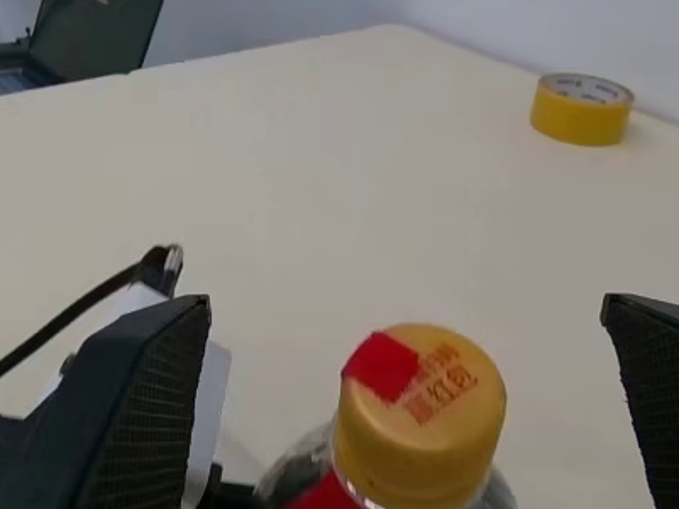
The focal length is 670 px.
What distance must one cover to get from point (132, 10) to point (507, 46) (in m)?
0.447

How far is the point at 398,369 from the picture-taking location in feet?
0.384

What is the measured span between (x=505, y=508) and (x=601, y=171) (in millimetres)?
433

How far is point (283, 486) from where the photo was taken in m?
0.149

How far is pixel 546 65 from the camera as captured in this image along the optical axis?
0.692m

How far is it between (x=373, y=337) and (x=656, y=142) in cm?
54.1

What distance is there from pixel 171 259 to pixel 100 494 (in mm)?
119

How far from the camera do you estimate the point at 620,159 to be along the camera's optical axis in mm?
549

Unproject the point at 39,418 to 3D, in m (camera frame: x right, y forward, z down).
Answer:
(-0.030, 0.066, 0.016)

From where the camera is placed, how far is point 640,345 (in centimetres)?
9.5

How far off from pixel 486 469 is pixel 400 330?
30mm

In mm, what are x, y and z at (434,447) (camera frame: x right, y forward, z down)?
(15, 109, 31)

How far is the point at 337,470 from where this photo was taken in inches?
5.03

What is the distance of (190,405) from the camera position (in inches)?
3.76

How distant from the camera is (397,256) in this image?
1.344 feet

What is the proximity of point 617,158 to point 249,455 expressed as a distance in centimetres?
41.1

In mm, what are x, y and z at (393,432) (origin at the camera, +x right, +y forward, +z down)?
(9, 110, 29)

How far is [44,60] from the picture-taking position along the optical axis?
911mm
